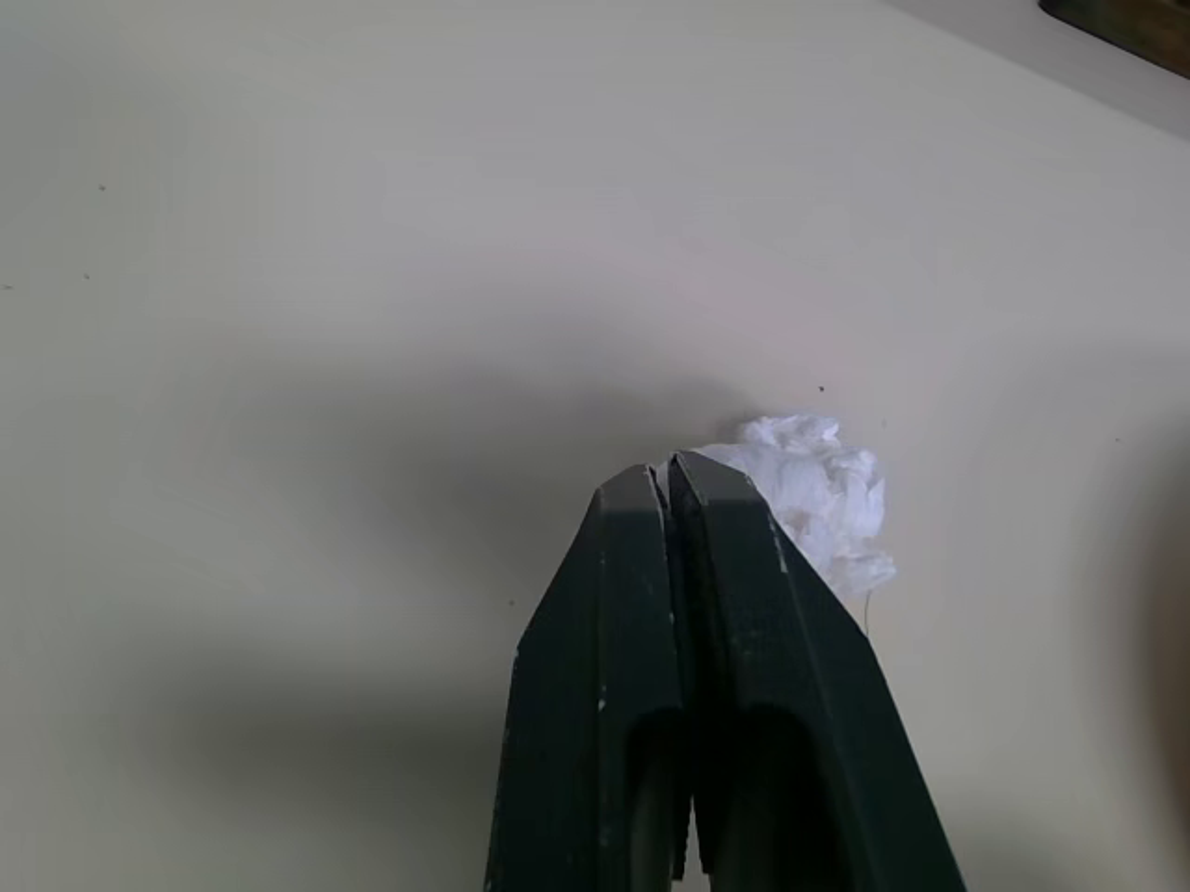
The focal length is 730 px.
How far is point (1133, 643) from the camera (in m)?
0.129
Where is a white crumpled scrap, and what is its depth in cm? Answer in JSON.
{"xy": [819, 498], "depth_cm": 11.4}
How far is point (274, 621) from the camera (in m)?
0.097
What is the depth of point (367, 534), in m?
0.105
